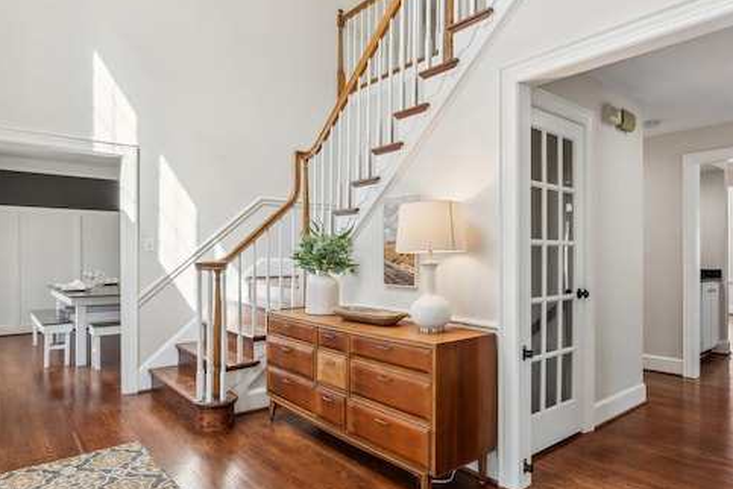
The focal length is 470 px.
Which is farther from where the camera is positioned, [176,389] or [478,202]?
[176,389]

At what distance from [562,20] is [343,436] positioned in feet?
8.23

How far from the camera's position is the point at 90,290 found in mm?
5703

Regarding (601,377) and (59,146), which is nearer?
(601,377)

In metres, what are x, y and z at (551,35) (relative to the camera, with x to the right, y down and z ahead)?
(0.91, -1.02, 2.32)

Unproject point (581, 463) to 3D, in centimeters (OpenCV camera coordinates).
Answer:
(128, 131, 272)

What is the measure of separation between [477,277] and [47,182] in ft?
24.6

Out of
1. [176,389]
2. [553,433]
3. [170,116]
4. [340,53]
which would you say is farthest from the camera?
[340,53]

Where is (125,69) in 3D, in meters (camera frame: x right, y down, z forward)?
(-2.15, -1.56, 4.36)

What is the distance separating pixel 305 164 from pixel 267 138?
1406 millimetres

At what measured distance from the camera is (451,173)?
280 centimetres

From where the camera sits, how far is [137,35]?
4428 millimetres

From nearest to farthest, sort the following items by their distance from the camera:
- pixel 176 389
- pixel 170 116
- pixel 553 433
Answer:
pixel 553 433
pixel 176 389
pixel 170 116

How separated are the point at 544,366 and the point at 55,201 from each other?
7748mm

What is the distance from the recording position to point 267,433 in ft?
10.8

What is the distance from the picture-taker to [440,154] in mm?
2869

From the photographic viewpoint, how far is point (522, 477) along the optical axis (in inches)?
96.3

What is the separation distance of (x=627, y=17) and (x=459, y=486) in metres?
2.41

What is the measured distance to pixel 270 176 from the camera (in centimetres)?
519

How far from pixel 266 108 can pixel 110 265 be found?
4.63m

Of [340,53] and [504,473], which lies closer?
[504,473]

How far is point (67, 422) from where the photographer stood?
3524mm

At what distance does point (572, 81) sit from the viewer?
3122mm
